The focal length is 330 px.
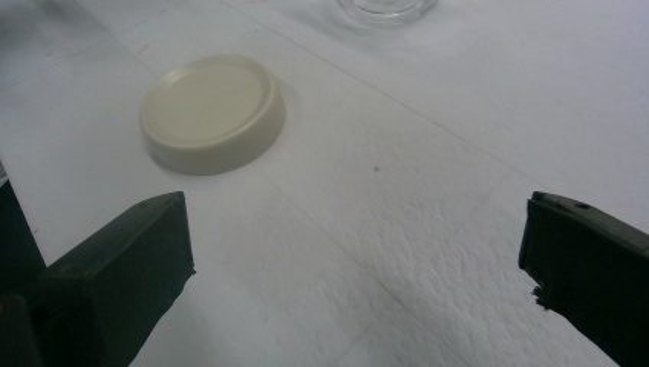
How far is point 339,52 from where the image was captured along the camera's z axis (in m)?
0.239

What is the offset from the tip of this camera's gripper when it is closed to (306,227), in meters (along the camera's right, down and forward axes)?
(-0.017, 0.015, 0.052)

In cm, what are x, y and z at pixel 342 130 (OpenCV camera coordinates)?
(1.1, -3.1, 19.7)

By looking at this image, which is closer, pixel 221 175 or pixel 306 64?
pixel 221 175

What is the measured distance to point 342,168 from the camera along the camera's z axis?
0.182 m

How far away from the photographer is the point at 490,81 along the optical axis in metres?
0.208

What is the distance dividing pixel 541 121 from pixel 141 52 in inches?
11.24

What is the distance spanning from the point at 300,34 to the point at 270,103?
0.326 feet

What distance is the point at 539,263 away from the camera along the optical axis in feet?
0.261

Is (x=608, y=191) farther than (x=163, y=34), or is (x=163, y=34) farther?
(x=163, y=34)

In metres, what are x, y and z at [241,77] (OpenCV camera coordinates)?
(-0.051, -0.065, 0.204)

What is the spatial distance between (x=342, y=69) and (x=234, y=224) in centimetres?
12.9

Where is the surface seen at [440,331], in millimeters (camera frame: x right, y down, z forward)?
(47, 60, 133)

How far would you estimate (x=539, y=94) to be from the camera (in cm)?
19.9

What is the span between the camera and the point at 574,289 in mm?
71

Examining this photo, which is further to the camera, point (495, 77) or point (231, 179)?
point (495, 77)

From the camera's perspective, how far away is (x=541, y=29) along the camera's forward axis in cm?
23.2

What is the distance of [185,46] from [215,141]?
133 mm

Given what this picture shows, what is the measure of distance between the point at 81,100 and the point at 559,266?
0.287 metres

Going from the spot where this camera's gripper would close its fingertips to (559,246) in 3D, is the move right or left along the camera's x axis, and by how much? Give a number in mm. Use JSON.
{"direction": "right", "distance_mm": 44}

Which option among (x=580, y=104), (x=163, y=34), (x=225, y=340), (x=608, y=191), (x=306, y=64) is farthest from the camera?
(x=163, y=34)

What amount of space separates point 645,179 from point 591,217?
0.136 m

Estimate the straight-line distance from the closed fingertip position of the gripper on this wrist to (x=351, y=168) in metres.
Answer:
0.070

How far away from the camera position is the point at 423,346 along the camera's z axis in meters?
0.131

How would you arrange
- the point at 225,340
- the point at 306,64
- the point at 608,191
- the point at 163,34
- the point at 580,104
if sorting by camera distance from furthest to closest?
the point at 163,34, the point at 306,64, the point at 580,104, the point at 608,191, the point at 225,340

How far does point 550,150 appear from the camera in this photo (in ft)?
0.579

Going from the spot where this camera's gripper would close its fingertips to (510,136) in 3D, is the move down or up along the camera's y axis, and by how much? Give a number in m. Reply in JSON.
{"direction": "up", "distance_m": 0.032}
